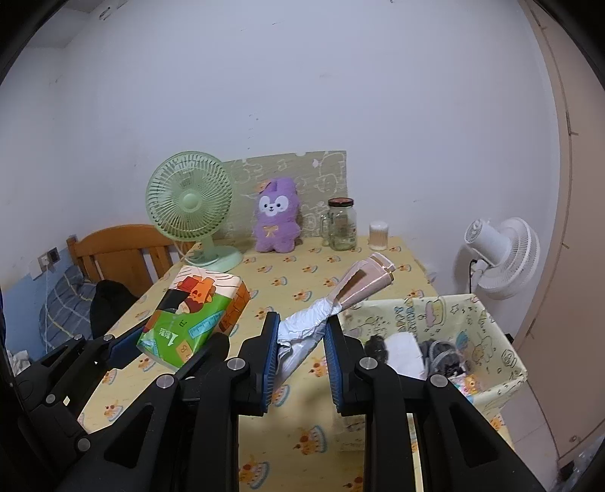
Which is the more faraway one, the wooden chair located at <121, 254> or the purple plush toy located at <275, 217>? the wooden chair
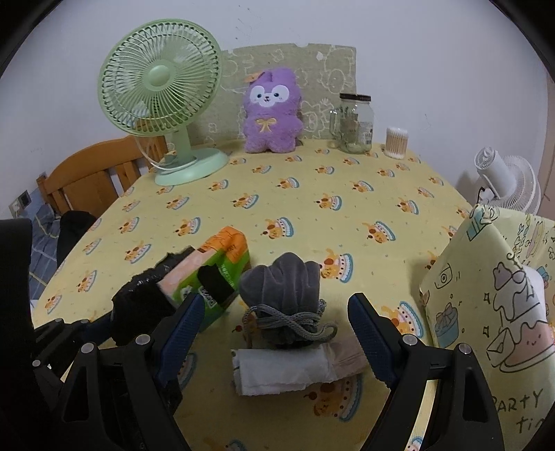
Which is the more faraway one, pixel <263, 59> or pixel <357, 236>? pixel <263, 59>
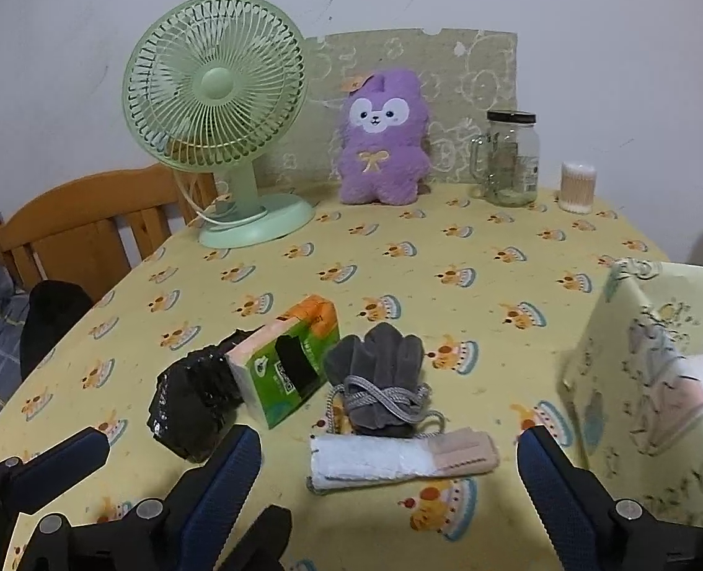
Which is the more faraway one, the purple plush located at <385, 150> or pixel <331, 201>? pixel <331, 201>
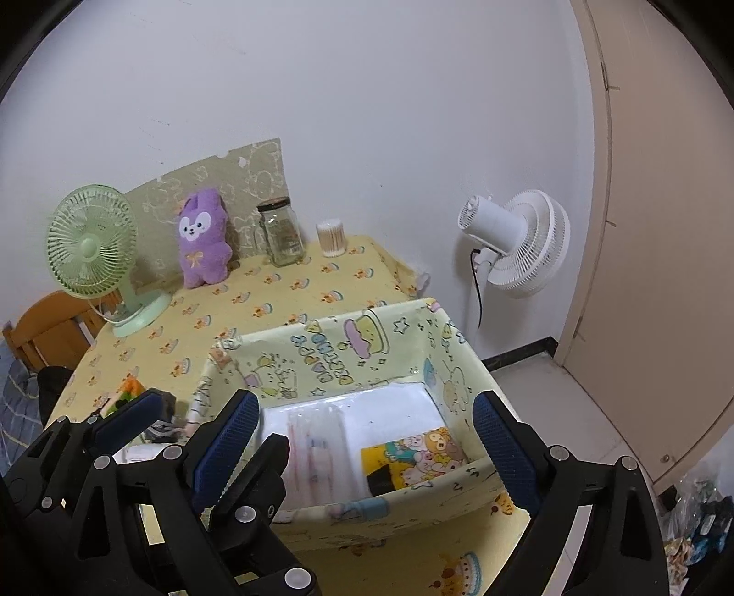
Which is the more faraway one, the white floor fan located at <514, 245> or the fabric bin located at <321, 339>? the white floor fan
